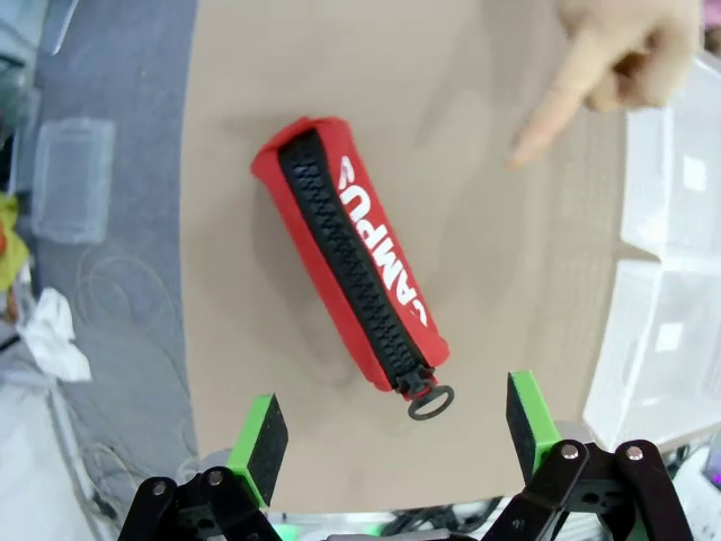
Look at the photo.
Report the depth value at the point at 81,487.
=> 1285 mm
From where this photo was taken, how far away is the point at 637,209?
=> 344 mm
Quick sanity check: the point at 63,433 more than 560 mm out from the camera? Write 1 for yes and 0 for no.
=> 1
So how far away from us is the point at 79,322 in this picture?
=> 1187 mm
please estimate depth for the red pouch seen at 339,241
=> 232 mm
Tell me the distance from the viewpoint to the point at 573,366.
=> 405 mm
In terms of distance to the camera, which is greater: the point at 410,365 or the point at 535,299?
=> the point at 535,299
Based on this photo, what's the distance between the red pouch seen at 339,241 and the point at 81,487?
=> 1830 mm
